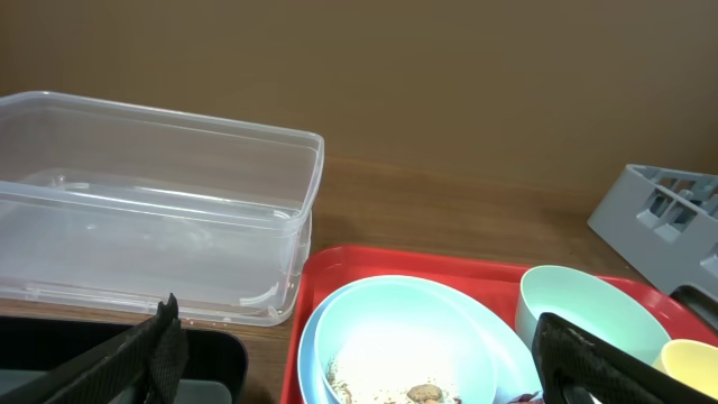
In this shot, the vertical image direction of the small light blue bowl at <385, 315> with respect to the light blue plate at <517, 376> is up.
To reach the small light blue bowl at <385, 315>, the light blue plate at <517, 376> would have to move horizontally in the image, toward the left.
